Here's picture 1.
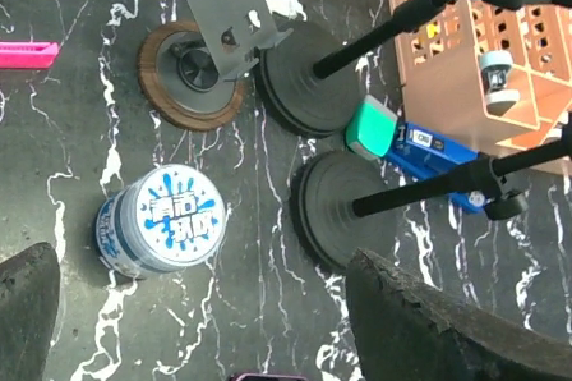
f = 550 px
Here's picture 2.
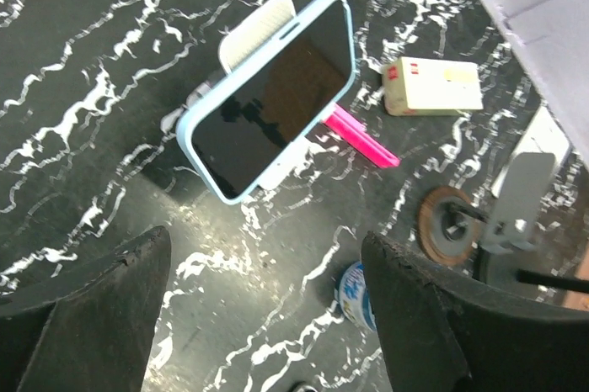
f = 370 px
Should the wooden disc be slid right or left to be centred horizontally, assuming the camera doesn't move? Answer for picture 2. left
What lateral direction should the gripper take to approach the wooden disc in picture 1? left
